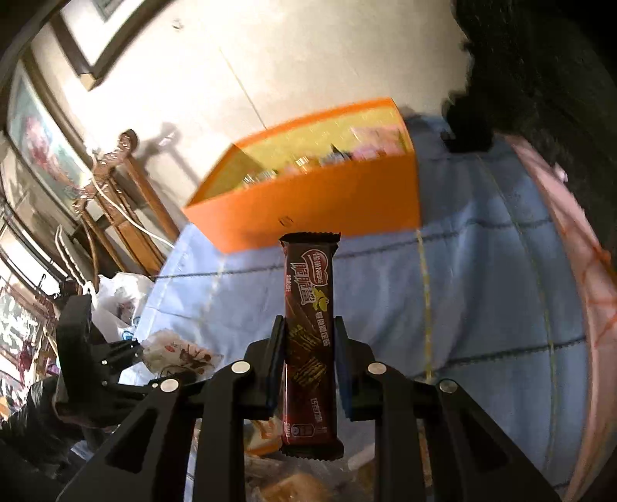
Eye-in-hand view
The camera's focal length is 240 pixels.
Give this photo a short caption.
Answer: Gripper holding a wrapped bar
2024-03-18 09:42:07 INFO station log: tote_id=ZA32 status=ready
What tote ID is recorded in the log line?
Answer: The tote ID is ZA32.
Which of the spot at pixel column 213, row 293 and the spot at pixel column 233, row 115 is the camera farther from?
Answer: spot at pixel column 233, row 115
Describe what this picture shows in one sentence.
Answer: A black gripper holds a dark brown wrapped bar upright in front of a blue cloth-covered surface with an open orange box on it.
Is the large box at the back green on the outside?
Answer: No, it is orange on the outside.
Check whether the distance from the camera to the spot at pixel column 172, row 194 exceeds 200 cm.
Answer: No
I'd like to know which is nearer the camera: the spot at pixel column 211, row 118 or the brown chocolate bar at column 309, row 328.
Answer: brown chocolate bar at column 309, row 328
